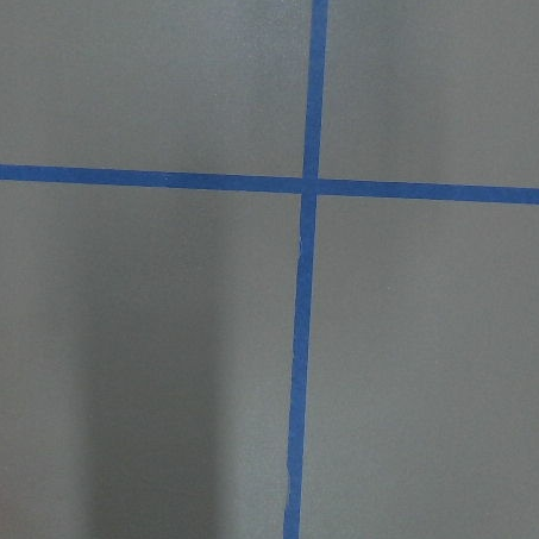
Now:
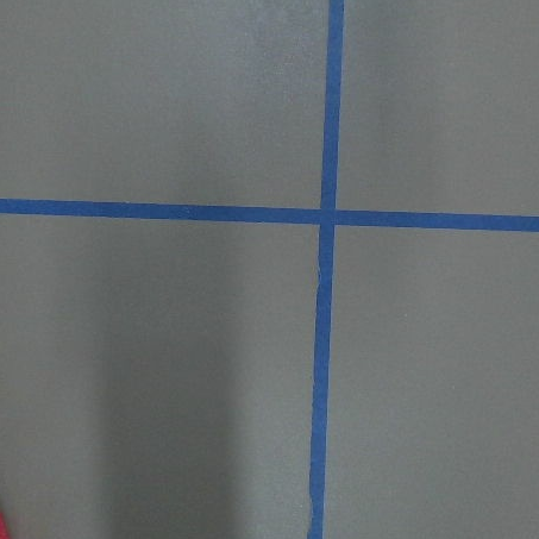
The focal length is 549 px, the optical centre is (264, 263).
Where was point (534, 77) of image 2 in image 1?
[525, 44]
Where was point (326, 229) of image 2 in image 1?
[308, 198]
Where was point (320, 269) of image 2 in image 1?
[302, 240]
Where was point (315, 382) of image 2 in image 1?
[295, 355]
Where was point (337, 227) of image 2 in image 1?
[319, 197]
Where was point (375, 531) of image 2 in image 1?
[354, 507]
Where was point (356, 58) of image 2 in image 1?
[341, 22]
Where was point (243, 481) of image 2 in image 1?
[220, 455]
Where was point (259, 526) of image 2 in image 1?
[236, 501]
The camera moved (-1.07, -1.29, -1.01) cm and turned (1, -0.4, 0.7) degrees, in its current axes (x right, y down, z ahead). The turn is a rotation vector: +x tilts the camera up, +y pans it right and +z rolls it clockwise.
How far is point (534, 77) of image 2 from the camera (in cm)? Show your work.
In image 1: (525, 44)
Lens distortion: small
With the camera's turn undone = (525, 44) rotated by (-1, 0.4, -0.7) degrees = (525, 51)
Shift in y = 51 - 77 = -26 px
Pixels from centre = 51 - 263 = -212 px
Depth = (focal length · move down - pixels from centre · move ahead) / shift = (549 · (-1.29) - (-212) · (-1.01)) / (-26) = (-708.21 - 214.12) / (-26) = -922.33 / (-26) = 35.5 cm
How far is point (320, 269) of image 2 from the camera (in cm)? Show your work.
In image 1: (302, 240)
Lens distortion: small
With the camera's turn undone = (302, 240) rotated by (-1, 0.4, -0.7) degrees = (306, 249)
Shift in y = 249 - 269 = -20 px
Pixels from centre = 249 - 263 = -14 px
Depth = (focal length · move down - pixels from centre · move ahead) / shift = (549 · (-1.29) - (-14) · (-1.01)) / (-20) = (-708.21 - 14.14) / (-20) = -722.35 / (-20) = 36.1 cm
